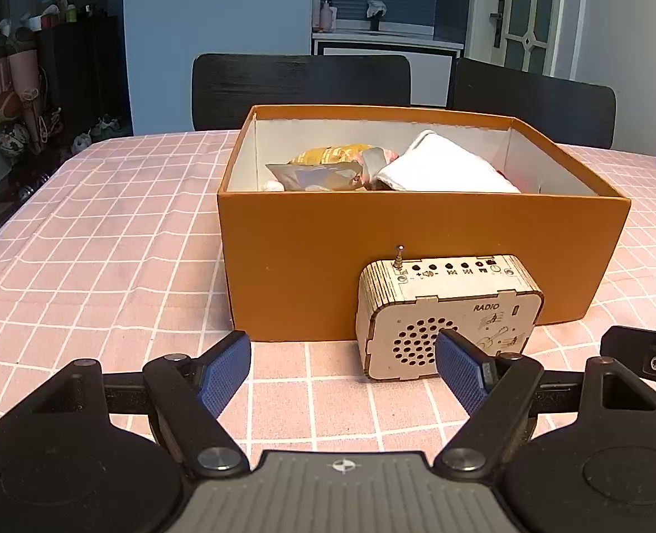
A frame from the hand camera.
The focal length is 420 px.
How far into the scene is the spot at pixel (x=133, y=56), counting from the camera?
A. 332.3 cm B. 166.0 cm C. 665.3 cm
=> B
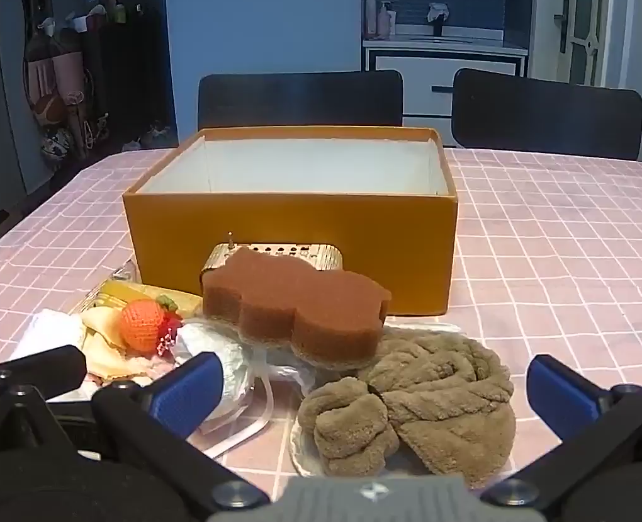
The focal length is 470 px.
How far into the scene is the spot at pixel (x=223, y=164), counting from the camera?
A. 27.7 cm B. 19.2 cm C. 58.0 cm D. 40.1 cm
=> C
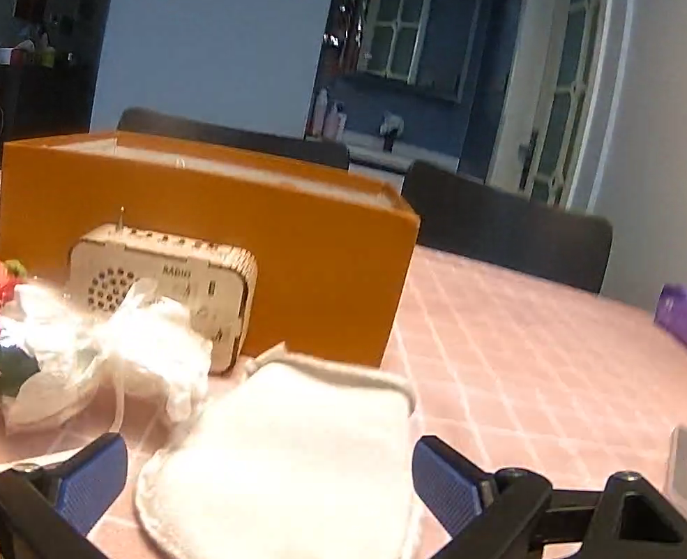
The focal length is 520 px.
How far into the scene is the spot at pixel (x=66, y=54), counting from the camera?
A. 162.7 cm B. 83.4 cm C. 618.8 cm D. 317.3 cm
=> D
